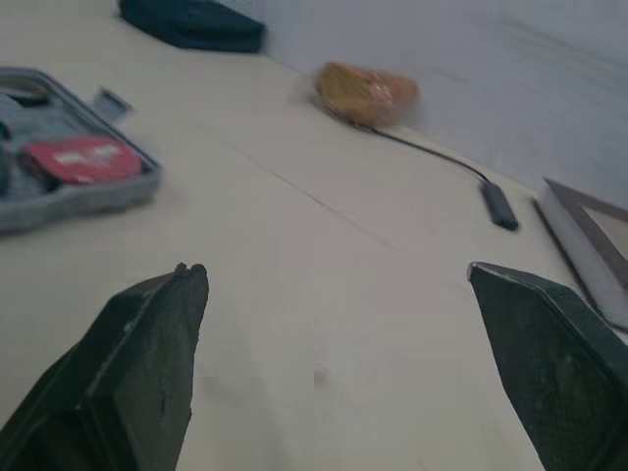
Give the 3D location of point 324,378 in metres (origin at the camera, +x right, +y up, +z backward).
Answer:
(0.005, -0.071, -0.190)

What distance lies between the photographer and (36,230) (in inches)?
8.31

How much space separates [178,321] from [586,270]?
1.337ft

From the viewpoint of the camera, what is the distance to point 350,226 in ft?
1.081

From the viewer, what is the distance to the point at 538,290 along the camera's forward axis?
0.237 ft

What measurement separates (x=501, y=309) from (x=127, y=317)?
0.076m

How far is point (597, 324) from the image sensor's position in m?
0.063

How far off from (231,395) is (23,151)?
210mm

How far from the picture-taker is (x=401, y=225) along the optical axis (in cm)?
36.2

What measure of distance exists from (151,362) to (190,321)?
0.082ft

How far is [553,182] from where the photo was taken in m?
0.529

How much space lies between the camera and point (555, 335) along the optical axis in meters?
0.067

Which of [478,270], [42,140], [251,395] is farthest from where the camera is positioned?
[42,140]

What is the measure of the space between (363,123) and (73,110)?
0.376 m

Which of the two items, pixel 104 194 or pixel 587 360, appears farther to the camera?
pixel 104 194

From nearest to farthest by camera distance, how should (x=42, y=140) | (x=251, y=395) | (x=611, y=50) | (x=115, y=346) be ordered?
(x=115, y=346) < (x=251, y=395) < (x=42, y=140) < (x=611, y=50)

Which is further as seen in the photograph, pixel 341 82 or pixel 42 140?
pixel 341 82

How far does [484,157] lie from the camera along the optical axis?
61.9 cm

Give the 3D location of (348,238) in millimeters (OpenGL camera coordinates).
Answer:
(27, -4, -312)

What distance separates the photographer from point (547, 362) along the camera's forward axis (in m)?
0.069

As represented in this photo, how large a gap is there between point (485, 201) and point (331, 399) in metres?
0.395

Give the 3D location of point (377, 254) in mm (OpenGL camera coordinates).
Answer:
(50, -16, -307)

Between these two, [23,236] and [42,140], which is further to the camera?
[42,140]
